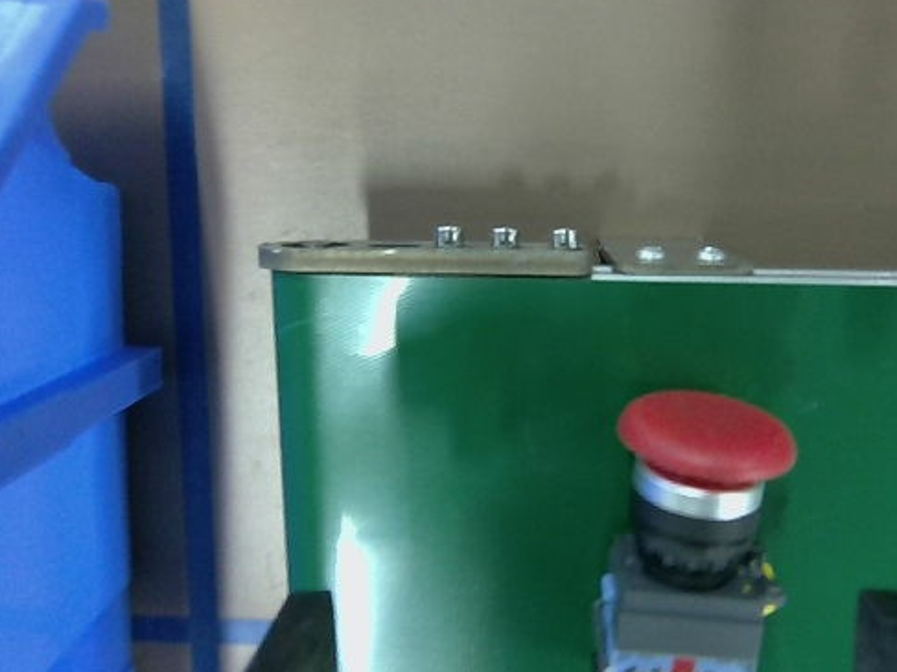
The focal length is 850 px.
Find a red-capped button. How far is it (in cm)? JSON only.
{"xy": [706, 440], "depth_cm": 21.3}
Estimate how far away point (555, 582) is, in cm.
23.5
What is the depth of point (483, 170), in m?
0.294
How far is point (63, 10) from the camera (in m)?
0.237
